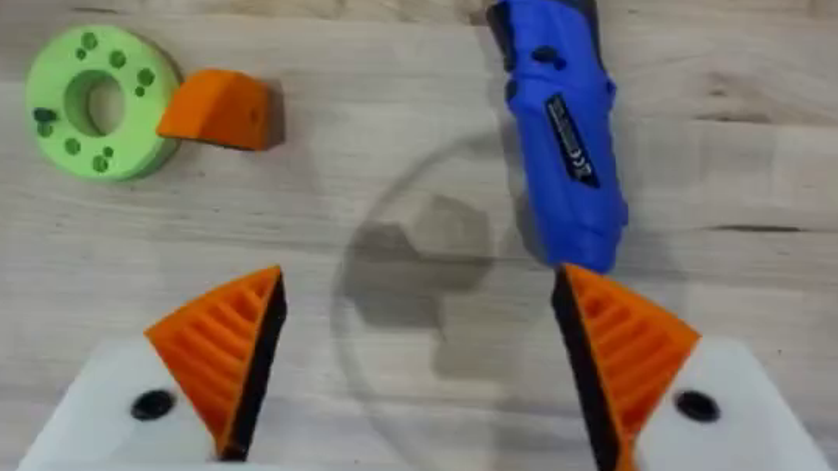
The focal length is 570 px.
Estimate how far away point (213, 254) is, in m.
0.350
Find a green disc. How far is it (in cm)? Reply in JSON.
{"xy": [95, 53], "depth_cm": 32.1}
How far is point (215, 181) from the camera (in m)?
0.345
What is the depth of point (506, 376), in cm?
34.3
